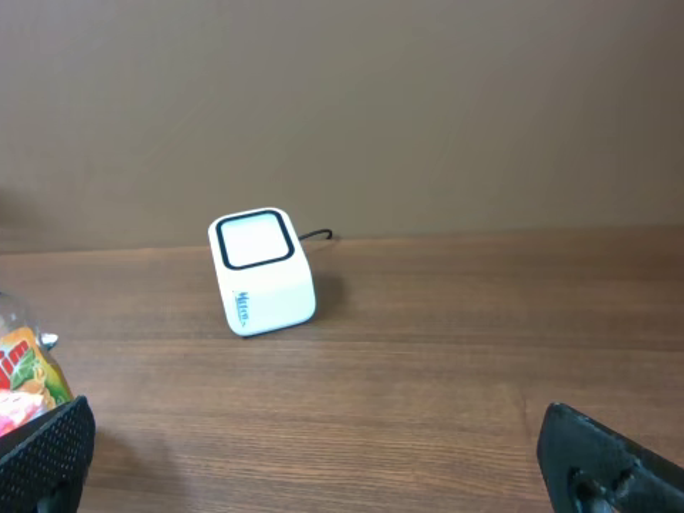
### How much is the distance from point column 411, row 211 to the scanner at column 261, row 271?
Around 0.253m

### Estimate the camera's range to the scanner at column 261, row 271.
Around 0.441m

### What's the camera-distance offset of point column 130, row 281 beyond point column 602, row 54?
Around 0.078m

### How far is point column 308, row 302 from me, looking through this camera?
Around 0.456m

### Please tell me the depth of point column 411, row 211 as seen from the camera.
Around 0.616m

